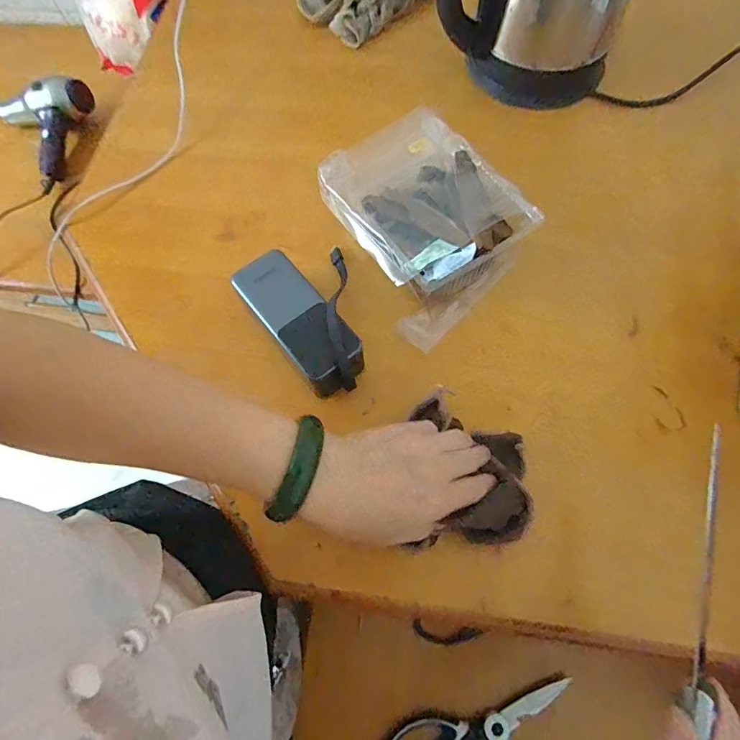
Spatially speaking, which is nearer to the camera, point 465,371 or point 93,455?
point 93,455

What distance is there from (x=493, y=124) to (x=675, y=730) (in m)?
0.56

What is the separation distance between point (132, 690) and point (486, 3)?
0.62m

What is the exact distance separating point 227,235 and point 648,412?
445mm

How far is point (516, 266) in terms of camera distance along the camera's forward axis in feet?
1.45

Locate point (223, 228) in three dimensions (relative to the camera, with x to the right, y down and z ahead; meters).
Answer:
(-0.158, -0.151, 0.482)

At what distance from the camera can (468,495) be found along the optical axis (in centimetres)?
32.2

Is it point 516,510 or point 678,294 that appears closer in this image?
point 516,510

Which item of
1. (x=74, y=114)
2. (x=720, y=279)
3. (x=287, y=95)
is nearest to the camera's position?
(x=720, y=279)

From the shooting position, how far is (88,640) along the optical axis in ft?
0.58

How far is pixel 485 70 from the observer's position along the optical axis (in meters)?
0.52

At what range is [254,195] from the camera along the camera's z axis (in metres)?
0.50

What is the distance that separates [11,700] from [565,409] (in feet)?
1.30

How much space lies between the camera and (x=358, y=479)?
285mm

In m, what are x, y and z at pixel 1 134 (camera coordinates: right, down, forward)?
(-0.669, -0.427, 0.816)

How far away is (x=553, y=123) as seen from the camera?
0.52 meters

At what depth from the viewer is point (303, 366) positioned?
1.207 feet

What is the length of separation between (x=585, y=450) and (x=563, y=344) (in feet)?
0.32

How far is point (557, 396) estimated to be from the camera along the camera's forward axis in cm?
40.7

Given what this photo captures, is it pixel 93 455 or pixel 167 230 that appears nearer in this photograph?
pixel 93 455

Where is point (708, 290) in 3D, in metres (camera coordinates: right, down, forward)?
(0.336, -0.079, 0.445)

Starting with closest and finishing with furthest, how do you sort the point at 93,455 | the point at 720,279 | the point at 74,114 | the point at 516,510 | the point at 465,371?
the point at 93,455 < the point at 516,510 < the point at 465,371 < the point at 720,279 < the point at 74,114

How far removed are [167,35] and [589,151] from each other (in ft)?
1.77
